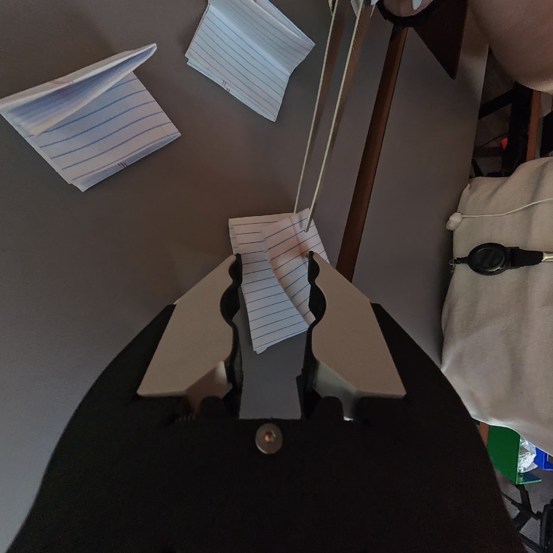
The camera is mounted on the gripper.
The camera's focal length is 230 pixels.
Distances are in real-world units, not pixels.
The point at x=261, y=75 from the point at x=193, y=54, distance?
4.9 centimetres
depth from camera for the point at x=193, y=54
14.1 centimetres
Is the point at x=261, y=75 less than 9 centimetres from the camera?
no
